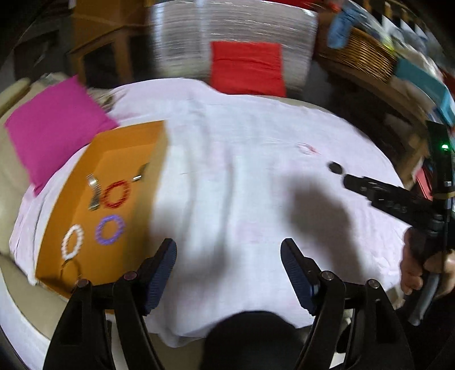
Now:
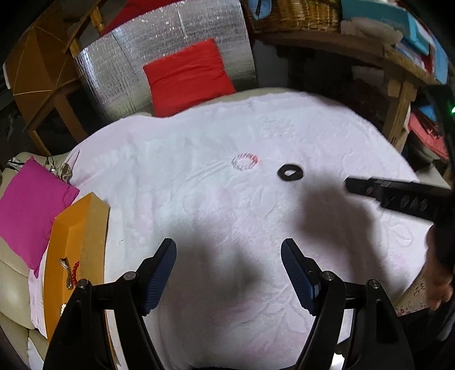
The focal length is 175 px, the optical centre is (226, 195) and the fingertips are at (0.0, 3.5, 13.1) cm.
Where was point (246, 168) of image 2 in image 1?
[307, 153]
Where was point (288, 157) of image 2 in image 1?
[333, 158]
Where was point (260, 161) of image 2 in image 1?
[317, 153]
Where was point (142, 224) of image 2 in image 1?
[213, 164]
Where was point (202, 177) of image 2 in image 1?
[273, 147]
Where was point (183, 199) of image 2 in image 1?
[258, 156]
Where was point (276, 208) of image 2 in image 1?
[328, 185]
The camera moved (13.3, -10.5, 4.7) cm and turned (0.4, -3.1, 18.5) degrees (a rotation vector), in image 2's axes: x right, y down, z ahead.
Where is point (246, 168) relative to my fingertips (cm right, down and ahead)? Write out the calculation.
In image 1: (307, 153)
Lens distortion: too large to triangulate
Depth ≈ 31.8 cm
Right of the camera ≈ 3.5 cm
Down from the camera ≈ -5.0 cm
Offset = (right, down, depth) − fingertips = (3.5, -5.0, 31.8) − (0.0, 3.5, 13.1) = (3.5, -8.5, 18.7) cm
Between the fingers? no
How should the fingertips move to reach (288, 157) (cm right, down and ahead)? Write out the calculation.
In image 1: (333, 158)
Lens distortion: too large to triangulate
Depth ≈ 31.8 cm
Right of the camera ≈ 11.9 cm
Down from the camera ≈ -7.3 cm
Offset = (right, down, depth) − fingertips = (11.9, -7.3, 31.8) − (0.0, 3.5, 13.1) = (11.9, -10.8, 18.7) cm
Between the fingers? no
